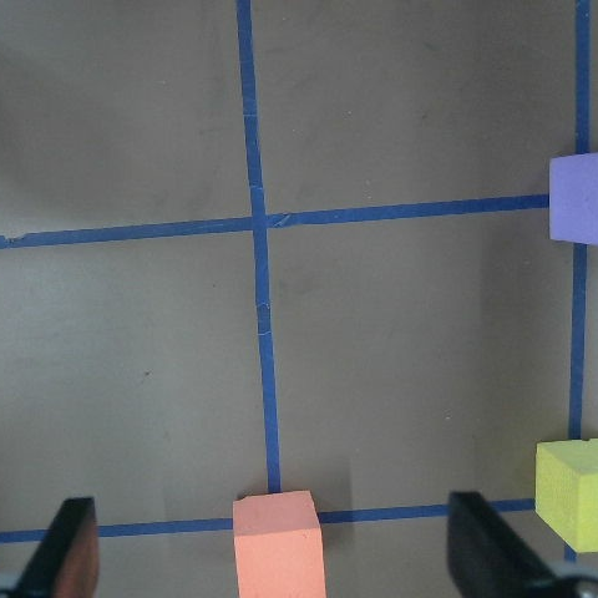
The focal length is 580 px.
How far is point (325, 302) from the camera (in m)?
0.437
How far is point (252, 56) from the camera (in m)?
0.410
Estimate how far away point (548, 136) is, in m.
0.417
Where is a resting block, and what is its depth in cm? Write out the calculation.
Position in the image: (277, 526)
Edge pixels: (236, 550), (322, 543)
Apparent size = sqrt((322 - 236)^2 + (550 - 543)^2) = 86 px
Real size ≈ 6.0 cm
Distance from the camera = focal length * real size / apparent size = 580 * 6.0 / 86 = 40.5 cm
